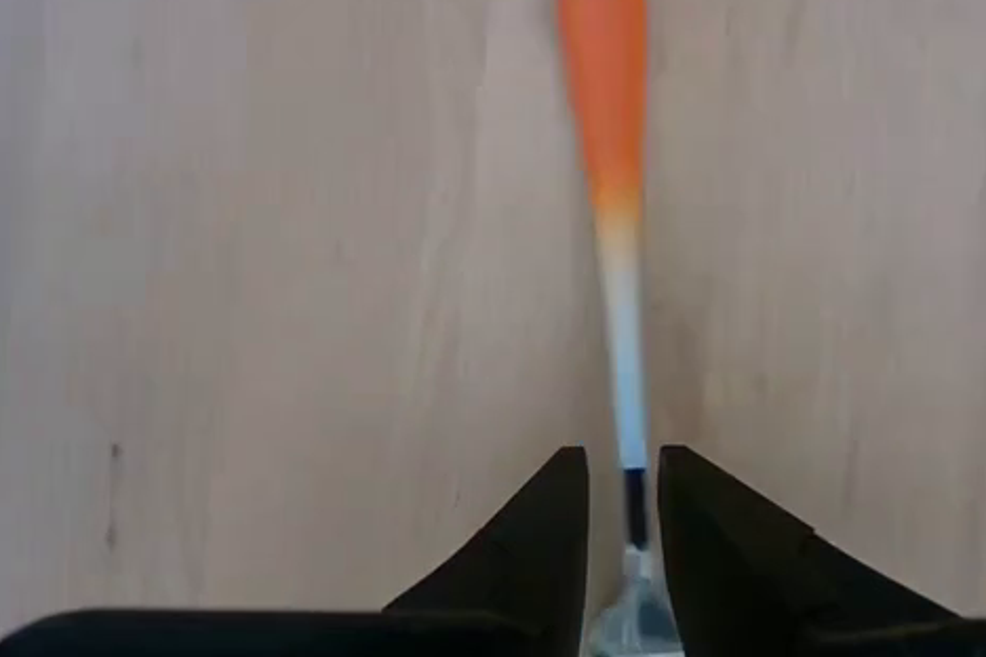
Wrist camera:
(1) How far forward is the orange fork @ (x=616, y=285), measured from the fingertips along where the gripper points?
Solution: Roughly 0.025 m
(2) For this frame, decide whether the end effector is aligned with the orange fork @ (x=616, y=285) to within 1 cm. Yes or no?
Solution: No
